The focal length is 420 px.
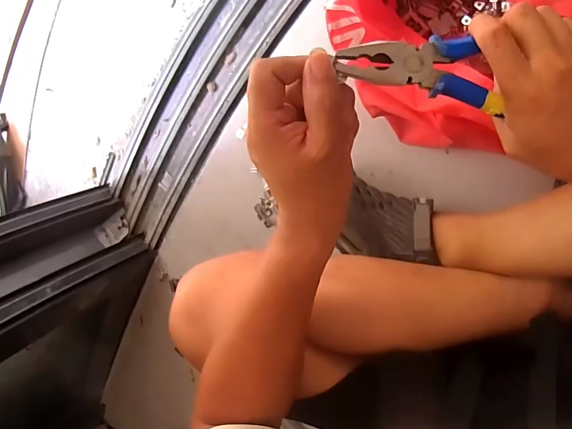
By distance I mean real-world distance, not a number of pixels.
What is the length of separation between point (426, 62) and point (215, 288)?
0.29 meters

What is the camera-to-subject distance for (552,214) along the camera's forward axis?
35.2 centimetres

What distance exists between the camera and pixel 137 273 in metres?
0.81

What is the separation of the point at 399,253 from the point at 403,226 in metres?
0.03

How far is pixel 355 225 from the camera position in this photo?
1.574ft

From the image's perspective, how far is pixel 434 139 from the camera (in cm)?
47.2

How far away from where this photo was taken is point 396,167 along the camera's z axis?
1.784 ft

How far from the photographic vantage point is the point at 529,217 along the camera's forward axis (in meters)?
0.37

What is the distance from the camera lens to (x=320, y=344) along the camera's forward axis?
0.42 meters

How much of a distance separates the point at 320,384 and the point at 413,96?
317mm

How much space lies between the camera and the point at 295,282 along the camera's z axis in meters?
0.31

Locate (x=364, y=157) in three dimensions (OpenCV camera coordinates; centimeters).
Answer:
(10.7, -7.9, 56.0)

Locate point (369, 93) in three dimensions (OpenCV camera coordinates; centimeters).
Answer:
(9.6, -14.3, 47.0)

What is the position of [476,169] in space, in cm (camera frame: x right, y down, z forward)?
(24.9, -6.0, 50.4)

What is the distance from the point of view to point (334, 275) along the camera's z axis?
44.4 centimetres
